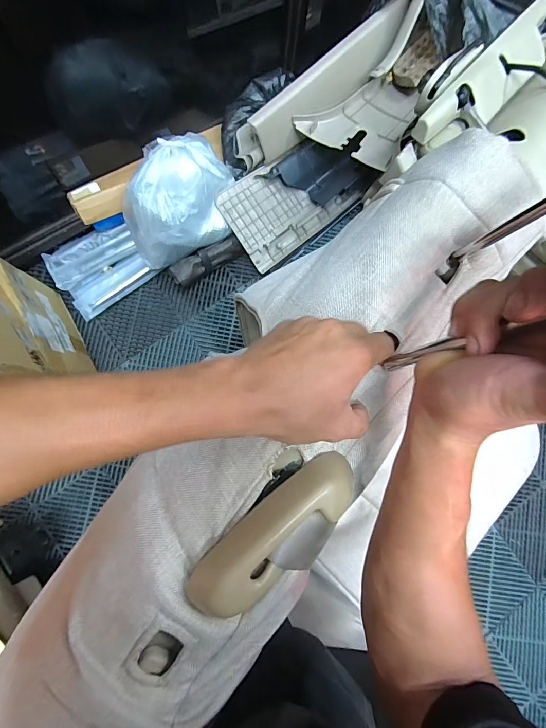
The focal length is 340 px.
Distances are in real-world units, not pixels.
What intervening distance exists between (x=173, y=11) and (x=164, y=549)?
1.478 metres

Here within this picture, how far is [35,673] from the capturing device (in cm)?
25.6

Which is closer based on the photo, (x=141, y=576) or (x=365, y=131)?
(x=141, y=576)

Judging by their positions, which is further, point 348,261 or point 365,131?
point 365,131

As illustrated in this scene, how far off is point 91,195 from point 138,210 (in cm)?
18.6

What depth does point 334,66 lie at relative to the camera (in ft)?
2.816

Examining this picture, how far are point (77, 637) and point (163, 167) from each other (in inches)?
33.90

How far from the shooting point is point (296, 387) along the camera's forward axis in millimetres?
214

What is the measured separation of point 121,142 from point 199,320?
1.649 ft

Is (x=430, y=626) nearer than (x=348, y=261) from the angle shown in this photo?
Yes

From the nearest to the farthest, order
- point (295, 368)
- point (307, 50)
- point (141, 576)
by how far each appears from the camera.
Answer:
1. point (295, 368)
2. point (141, 576)
3. point (307, 50)

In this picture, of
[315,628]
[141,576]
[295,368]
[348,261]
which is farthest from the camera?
[315,628]

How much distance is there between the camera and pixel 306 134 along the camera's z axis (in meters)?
0.890

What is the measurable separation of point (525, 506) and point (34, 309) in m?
1.374

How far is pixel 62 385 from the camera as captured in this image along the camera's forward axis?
0.600 feet

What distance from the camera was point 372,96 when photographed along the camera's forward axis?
0.949m

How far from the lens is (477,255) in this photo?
33.1cm

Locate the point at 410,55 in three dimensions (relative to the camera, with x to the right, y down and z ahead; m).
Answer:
(0.384, -0.862, 0.942)

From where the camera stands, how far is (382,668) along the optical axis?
10.35 inches

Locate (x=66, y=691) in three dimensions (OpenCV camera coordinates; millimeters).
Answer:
(-149, 237, 244)

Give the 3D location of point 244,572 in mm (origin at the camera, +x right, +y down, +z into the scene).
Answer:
(-21, 154, 249)

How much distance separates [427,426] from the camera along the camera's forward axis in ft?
0.693

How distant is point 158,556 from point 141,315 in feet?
2.722
